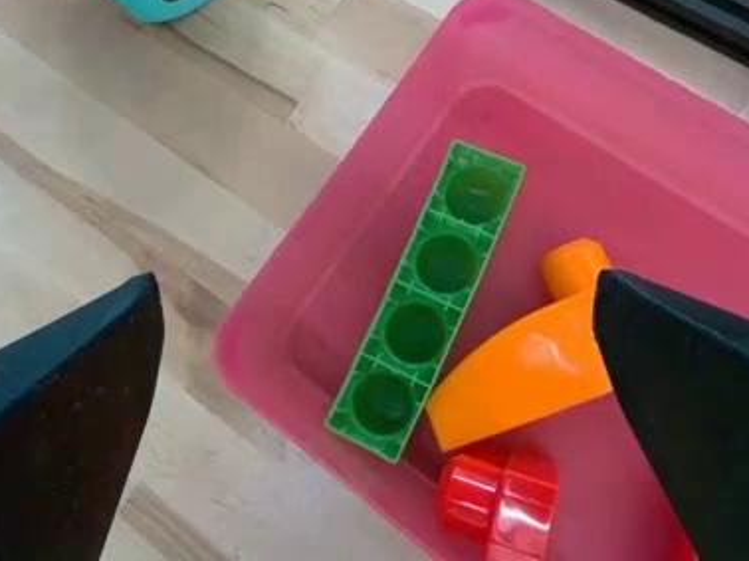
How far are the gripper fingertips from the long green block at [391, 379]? about 152 millimeters
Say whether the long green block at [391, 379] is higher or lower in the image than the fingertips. lower
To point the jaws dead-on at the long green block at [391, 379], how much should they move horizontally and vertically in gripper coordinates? right 12 millimeters and down 98 millimeters
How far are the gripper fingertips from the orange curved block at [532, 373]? about 158 millimeters
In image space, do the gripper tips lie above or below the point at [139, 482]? above
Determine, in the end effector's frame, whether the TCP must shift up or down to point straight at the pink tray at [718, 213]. down
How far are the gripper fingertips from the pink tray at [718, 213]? about 236 millimeters
